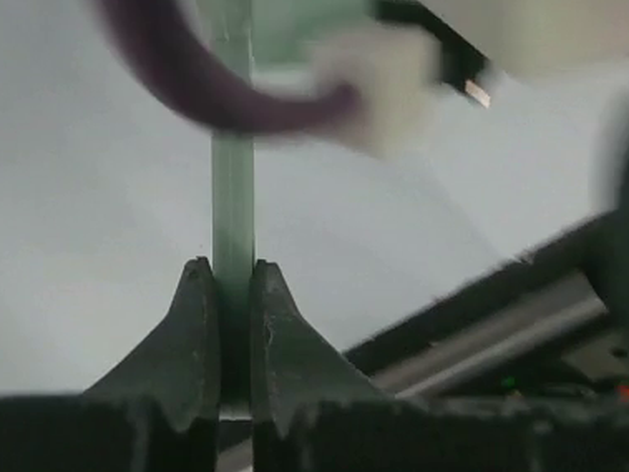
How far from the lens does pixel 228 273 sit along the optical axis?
0.409 ft

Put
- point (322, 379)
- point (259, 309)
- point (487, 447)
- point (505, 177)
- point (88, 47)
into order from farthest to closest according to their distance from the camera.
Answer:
point (505, 177)
point (88, 47)
point (259, 309)
point (322, 379)
point (487, 447)

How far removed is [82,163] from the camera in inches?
10.33

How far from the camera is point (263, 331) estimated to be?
0.329ft

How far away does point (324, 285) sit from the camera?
11.94 inches

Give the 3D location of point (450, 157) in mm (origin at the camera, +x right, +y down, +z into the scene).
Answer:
(54, -32, 266)

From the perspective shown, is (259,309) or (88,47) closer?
(259,309)

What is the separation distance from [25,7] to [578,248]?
0.826 ft

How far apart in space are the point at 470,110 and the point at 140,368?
20.1cm

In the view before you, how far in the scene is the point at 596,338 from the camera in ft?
1.067

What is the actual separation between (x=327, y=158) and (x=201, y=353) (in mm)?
182

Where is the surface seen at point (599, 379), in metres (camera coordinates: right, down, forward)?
(0.138, 0.069, 0.336)

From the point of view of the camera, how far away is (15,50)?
0.233 m

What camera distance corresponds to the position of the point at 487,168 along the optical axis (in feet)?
0.886

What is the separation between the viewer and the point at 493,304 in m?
0.325

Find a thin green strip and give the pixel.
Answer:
(233,196)

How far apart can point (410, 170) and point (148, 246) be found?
12.0cm

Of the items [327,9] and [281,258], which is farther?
[281,258]
